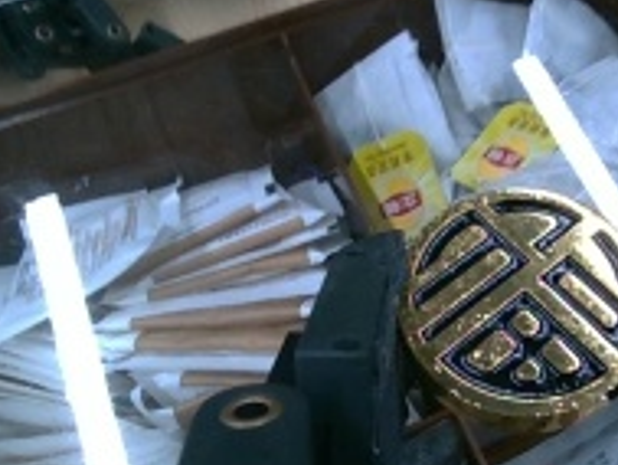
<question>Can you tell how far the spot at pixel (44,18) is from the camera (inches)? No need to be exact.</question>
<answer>about 10in</answer>
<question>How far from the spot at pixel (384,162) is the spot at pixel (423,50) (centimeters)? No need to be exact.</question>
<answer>about 4cm</answer>
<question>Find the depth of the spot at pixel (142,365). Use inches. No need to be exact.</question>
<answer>about 7in</answer>
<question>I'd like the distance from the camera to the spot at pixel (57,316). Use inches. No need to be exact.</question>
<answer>about 8in</answer>
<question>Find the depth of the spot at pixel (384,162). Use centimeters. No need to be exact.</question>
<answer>about 21cm</answer>
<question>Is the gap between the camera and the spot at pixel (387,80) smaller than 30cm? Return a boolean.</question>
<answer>true</answer>
